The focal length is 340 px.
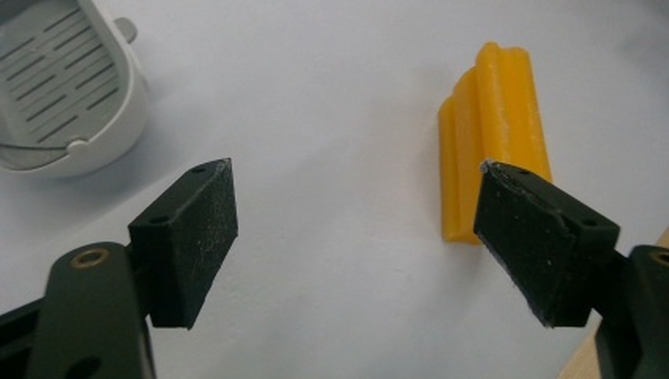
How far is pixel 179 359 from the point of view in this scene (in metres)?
0.17

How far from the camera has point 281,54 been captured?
269 mm

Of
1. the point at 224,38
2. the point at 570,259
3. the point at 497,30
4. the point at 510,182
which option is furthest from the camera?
the point at 497,30

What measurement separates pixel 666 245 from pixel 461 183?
168 mm

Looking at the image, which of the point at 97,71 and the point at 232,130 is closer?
the point at 97,71

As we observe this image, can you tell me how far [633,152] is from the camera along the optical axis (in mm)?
279

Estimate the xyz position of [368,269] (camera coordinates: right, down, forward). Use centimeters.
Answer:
(2.2, 4.9, 20.9)

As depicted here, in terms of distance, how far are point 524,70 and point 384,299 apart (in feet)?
0.52

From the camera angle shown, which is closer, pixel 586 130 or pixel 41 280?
pixel 41 280

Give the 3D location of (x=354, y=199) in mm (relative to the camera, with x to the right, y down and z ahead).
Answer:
(14, 7, 227)

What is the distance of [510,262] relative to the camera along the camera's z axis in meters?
0.09

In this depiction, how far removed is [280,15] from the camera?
0.29 metres

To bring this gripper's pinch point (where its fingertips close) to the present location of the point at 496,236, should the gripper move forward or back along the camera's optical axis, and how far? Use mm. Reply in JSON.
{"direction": "back", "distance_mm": 17}

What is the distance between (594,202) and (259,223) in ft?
0.80

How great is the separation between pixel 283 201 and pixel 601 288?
0.565 feet

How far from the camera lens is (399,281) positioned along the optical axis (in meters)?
0.21

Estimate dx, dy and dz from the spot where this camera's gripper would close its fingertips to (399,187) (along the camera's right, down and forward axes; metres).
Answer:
(0.036, -0.008, 0.123)

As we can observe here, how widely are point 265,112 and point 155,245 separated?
186mm

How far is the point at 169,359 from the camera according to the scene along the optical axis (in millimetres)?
174

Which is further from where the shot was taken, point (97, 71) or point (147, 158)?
point (147, 158)

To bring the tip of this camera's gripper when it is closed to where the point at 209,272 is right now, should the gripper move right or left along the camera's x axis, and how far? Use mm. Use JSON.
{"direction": "left", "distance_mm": 43}

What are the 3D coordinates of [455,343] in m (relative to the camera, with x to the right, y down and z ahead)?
(0.072, 0.090, 0.199)

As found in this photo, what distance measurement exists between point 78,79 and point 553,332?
321 mm

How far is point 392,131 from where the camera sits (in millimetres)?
254

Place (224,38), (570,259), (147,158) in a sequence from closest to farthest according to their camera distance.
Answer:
1. (570,259)
2. (147,158)
3. (224,38)

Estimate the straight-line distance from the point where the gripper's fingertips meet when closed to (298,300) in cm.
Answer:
10.6

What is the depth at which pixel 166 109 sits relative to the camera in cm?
23.4
